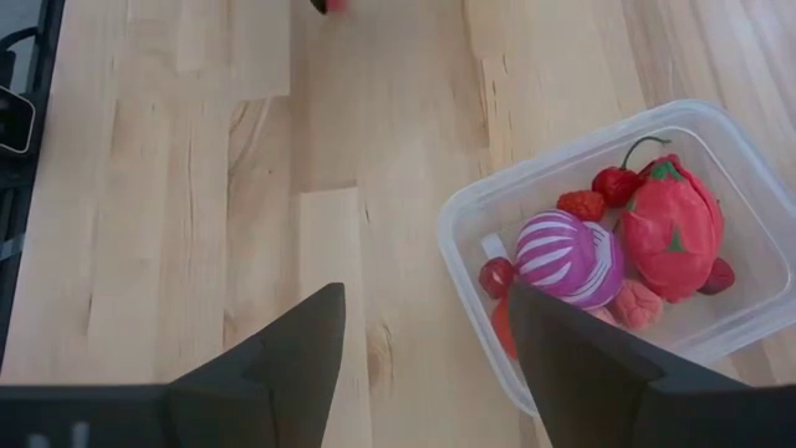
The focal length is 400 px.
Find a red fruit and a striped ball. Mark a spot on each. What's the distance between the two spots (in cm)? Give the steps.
Red fruit: pixel (495, 278), depth ≈ 22.9 cm
Striped ball: pixel (554, 260), depth ≈ 20.8 cm
Difference in the image plane ≈ 2.7 cm
Depth difference = 22.9 − 20.8 = 2.1 cm
Total distance = √(difference in the image plane² + depth difference²) = √(2.7² + 2.1²) = 3.4 cm
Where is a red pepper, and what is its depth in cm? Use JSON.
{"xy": [617, 182], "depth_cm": 23.7}
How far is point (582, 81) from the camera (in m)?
0.284
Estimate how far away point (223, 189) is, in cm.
28.2
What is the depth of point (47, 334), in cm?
26.4
